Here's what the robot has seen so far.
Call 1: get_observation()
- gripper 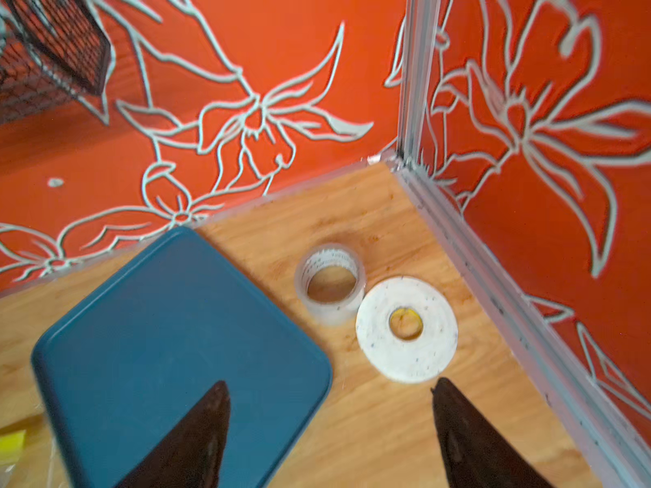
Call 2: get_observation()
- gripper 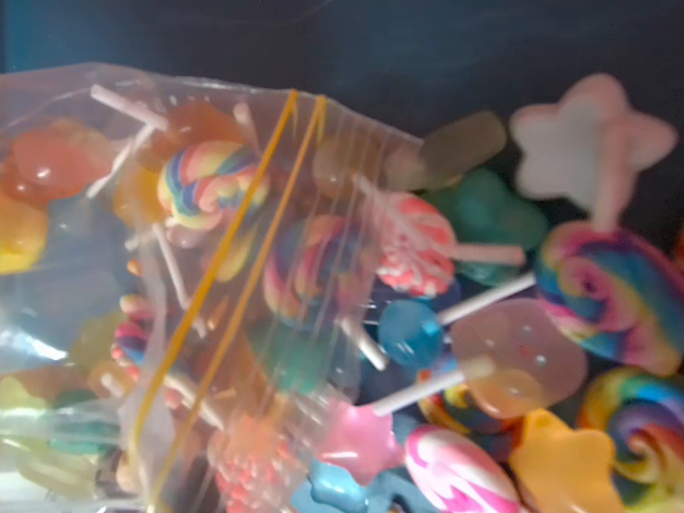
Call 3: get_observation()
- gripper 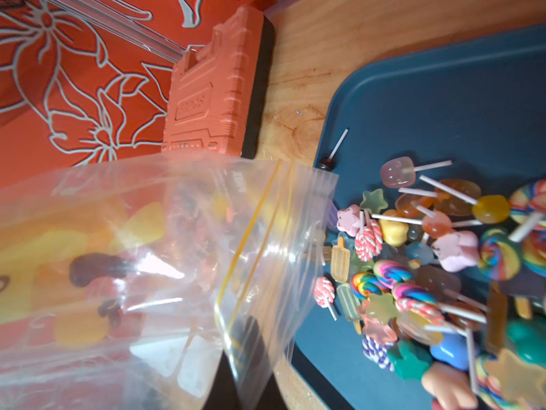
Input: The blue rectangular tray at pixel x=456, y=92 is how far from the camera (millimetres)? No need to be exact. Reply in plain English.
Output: The range from the camera to the blue rectangular tray at pixel x=456, y=92 is 173 mm.
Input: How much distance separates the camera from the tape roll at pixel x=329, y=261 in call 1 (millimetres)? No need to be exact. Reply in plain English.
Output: The depth at the tape roll at pixel x=329, y=261 in call 1 is 402 mm.
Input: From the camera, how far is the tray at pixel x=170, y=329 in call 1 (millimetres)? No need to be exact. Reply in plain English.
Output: The photo places the tray at pixel x=170, y=329 in call 1 at a depth of 397 mm.
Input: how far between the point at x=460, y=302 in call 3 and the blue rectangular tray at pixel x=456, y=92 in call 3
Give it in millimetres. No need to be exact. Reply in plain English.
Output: distance from the point at x=460, y=302 in call 3 to the blue rectangular tray at pixel x=456, y=92 in call 3 is roughly 128 mm
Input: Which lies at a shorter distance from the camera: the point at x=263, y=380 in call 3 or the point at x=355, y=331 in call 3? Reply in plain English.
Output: Between the point at x=263, y=380 in call 3 and the point at x=355, y=331 in call 3, the one that comes first in depth is the point at x=263, y=380 in call 3.
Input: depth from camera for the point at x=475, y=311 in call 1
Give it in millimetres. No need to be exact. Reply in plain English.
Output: The distance between the lens and the point at x=475, y=311 in call 1 is 348 mm.
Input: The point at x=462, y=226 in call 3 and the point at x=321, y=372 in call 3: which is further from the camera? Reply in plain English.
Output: Out of the point at x=462, y=226 in call 3 and the point at x=321, y=372 in call 3, the one further from the camera is the point at x=321, y=372 in call 3.
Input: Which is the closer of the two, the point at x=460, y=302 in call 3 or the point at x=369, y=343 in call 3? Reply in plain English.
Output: Measured from the camera, the closer of the point at x=460, y=302 in call 3 and the point at x=369, y=343 in call 3 is the point at x=460, y=302 in call 3.
